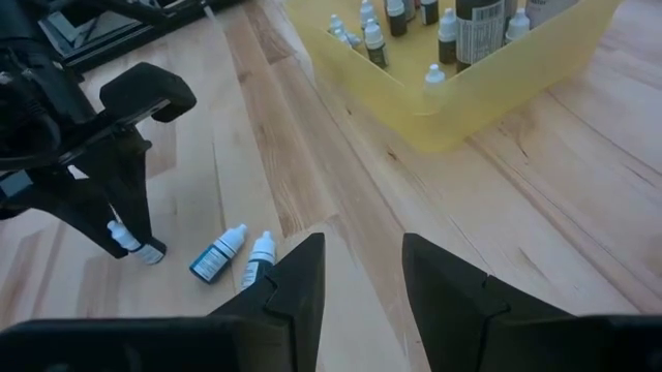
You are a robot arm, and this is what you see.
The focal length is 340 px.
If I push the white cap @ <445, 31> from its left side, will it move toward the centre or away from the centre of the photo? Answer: Away from the centre.
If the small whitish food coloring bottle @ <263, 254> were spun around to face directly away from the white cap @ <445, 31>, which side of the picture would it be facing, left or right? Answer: Left.
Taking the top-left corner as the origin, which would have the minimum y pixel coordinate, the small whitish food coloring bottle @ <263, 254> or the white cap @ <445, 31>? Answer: The white cap.
